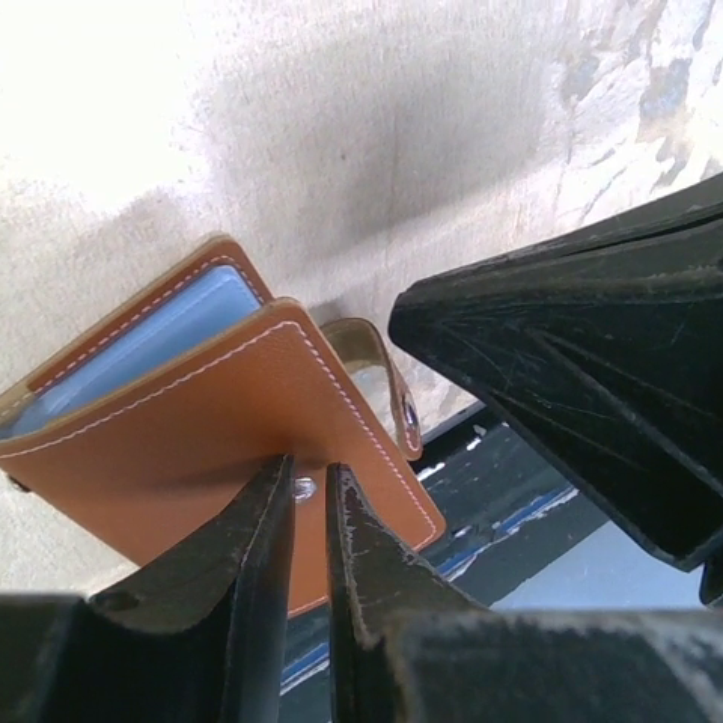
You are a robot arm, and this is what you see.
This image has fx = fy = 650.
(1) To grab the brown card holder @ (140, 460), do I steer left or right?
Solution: Left
